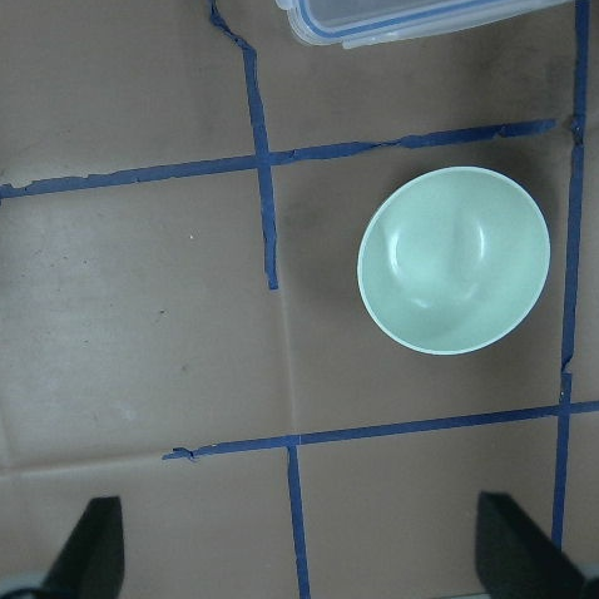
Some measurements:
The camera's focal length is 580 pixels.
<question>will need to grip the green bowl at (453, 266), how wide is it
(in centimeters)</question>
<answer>13.4 centimeters</answer>
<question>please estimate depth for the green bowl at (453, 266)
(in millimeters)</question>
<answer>456 millimeters</answer>
